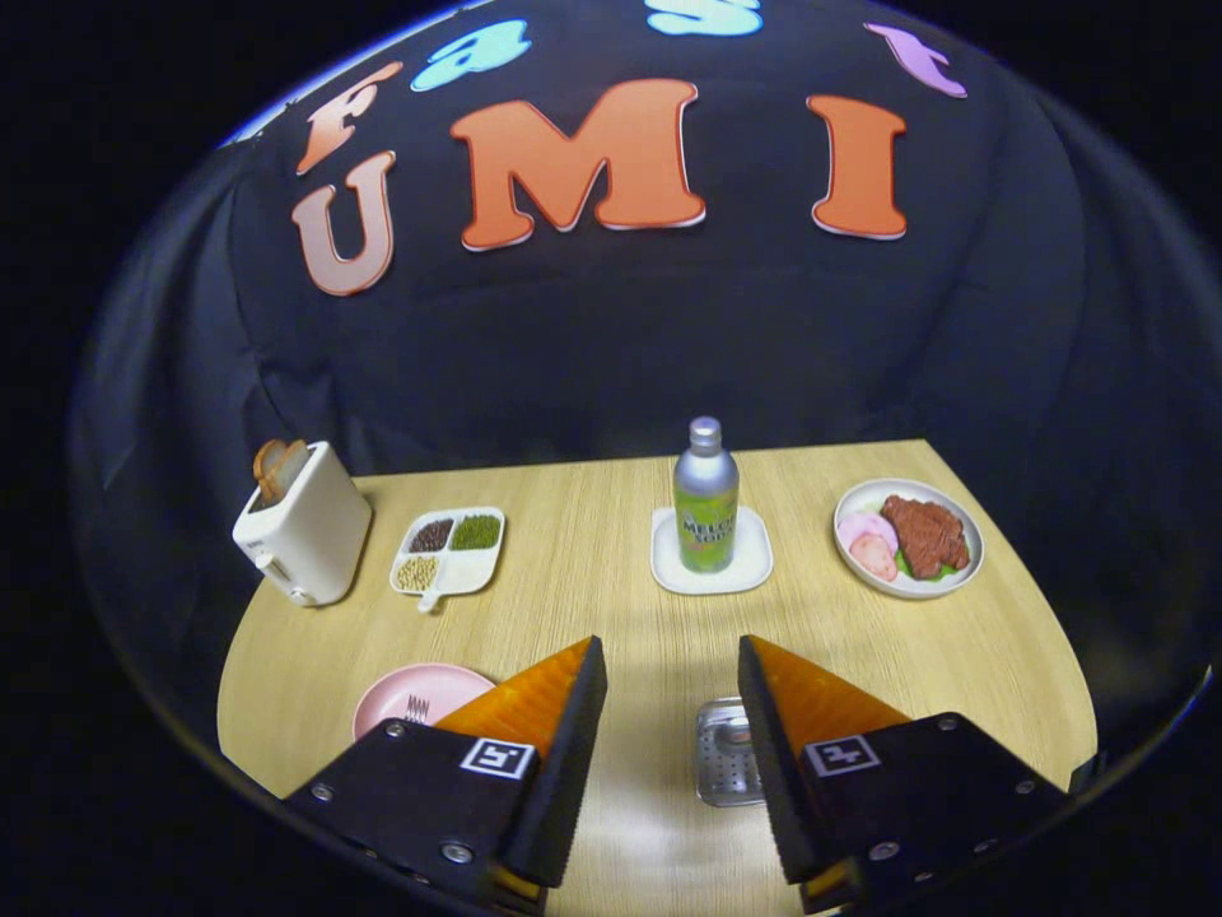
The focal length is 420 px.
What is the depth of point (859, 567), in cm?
41.5
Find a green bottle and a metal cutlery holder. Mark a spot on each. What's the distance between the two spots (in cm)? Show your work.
Green bottle: pixel (705, 499), depth ≈ 37.4 cm
Metal cutlery holder: pixel (723, 752), depth ≈ 26.0 cm
Gap in the image plane ≈ 22.7 cm
Depth gap = 37.4 - 26.0 = 11.4 cm
Distance = √(gap in the image plane² + depth gap²) = √(22.7² + 11.4²) = 25.4 cm
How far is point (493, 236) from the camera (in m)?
0.479
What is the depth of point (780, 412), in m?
0.687
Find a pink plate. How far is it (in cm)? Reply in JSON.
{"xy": [423, 685], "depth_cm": 31.9}
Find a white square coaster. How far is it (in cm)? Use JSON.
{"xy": [754, 564], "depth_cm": 46.3}
